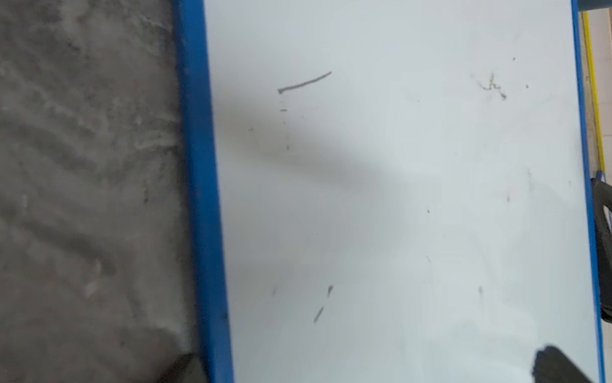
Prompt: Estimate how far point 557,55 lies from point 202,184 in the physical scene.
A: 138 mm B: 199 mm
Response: B

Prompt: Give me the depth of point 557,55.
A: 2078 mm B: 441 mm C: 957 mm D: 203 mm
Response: D

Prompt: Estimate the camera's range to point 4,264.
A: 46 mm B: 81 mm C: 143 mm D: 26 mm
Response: B

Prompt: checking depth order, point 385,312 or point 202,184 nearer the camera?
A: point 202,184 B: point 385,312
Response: A

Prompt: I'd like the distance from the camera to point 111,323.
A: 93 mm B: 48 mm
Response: A

